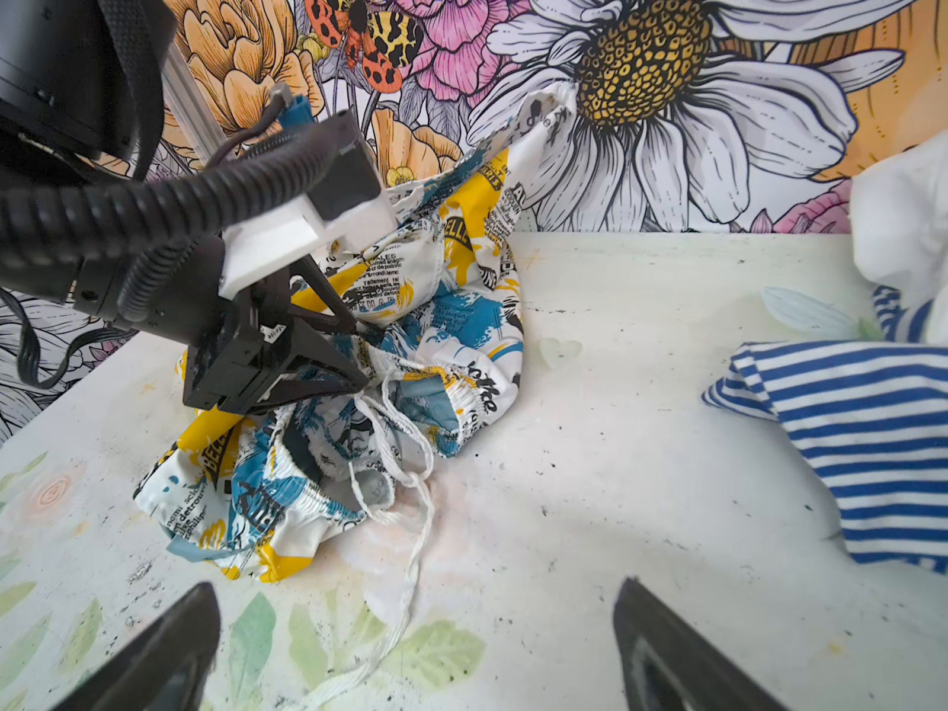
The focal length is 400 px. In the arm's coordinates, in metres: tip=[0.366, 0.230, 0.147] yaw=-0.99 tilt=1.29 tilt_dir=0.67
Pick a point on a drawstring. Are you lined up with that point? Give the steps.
Drawstring: pixel (415, 554)
Where the gripper would land if lowered straight down: (500, 710)
Error right in the picture ≈ -0.040 m
Error up in the picture ≈ 0.073 m
Picture right, in the arm's axes = (cos(yaw), sin(yaw)) = (cos(-0.99), sin(-0.99)) = (0.549, -0.836)
Picture up, in the arm's axes = (-sin(yaw), cos(yaw)) = (0.836, 0.549)
Move = error right * picture right + error up * picture up = -0.040 * (0.549, -0.836) + 0.073 * (0.836, 0.549) = (0.039, 0.074) m
Goal = tip + move = (0.366, 0.230) + (0.039, 0.074) = (0.405, 0.304) m
Length of the move = sqrt(0.039^2 + 0.074^2) = 0.084 m
Lined up (within 0.02 m)? 0.084 >= 0.02, so no
